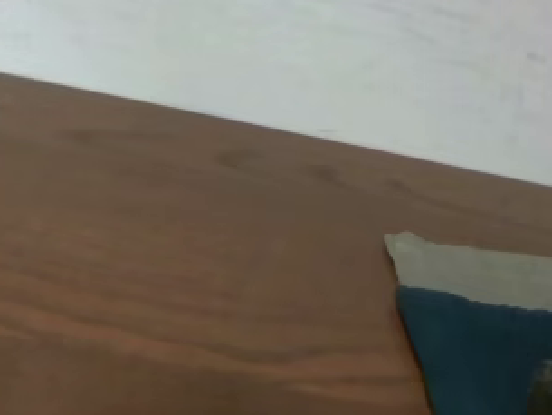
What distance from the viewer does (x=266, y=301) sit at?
385 millimetres

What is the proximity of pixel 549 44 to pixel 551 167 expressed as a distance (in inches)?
5.38

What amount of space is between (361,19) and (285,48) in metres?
0.077

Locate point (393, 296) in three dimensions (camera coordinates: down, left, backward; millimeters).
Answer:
(62, -82, -423)

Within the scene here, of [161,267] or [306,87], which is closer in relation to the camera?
[161,267]

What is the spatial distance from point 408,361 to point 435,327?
0.125 feet

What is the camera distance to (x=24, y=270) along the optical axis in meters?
0.352

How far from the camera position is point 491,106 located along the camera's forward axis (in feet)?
2.011

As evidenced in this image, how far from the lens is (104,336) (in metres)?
0.325

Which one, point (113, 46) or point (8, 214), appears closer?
point (8, 214)

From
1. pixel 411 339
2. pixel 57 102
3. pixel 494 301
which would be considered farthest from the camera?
pixel 57 102

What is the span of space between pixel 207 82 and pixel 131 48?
0.083 m

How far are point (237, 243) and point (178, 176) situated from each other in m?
0.098

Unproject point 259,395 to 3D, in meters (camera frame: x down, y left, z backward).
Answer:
(0.101, 0.009, -0.318)

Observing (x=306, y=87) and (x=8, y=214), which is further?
(x=306, y=87)

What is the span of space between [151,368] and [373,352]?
138 millimetres

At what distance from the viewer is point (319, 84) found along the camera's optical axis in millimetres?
598

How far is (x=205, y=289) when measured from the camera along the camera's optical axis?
0.381 meters

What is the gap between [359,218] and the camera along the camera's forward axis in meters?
0.504

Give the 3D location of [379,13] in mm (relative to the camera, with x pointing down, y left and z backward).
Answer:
(-184, -97, -564)

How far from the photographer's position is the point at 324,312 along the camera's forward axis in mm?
389

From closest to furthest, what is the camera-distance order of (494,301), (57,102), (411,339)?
1. (411,339)
2. (494,301)
3. (57,102)

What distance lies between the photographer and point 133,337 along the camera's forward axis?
32.9cm
